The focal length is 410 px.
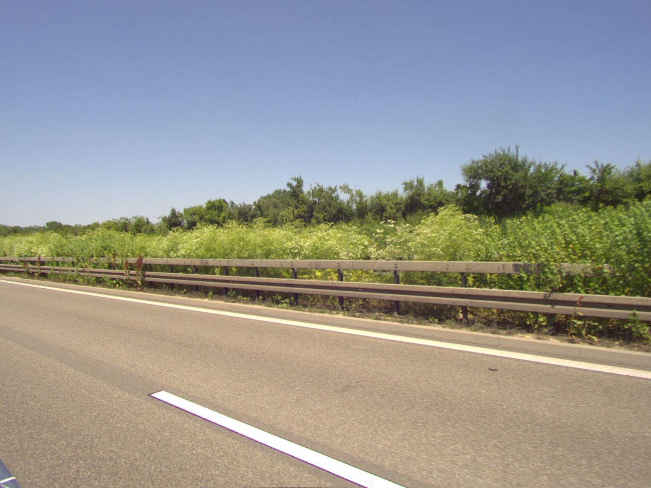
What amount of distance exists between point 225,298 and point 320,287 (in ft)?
11.8

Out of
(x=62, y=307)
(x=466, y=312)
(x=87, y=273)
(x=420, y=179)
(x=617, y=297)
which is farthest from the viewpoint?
(x=420, y=179)

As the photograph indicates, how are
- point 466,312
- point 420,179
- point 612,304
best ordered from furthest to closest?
1. point 420,179
2. point 466,312
3. point 612,304

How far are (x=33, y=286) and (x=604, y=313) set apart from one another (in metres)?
21.1

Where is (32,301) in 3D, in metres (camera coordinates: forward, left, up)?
(12.16, 9.23, -1.76)

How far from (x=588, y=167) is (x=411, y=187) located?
12206 millimetres

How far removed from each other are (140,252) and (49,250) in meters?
9.92

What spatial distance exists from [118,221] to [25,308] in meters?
65.1

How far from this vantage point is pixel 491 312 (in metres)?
7.38

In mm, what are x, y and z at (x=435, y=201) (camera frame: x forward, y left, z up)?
(34495, -9101, 3421)

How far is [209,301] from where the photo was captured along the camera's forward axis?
35.2 ft

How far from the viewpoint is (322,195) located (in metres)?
41.1

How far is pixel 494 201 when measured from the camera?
102 feet

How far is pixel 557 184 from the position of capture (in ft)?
96.6

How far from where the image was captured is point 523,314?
745 cm

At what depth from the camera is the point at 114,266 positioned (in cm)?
1483

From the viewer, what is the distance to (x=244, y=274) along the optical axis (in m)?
10.8

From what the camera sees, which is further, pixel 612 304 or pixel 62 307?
pixel 62 307

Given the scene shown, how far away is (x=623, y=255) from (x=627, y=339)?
1155 millimetres

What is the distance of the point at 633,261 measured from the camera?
5.72m

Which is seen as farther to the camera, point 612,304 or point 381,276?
point 381,276

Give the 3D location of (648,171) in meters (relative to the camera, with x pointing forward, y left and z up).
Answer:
(26.37, -19.72, 4.32)
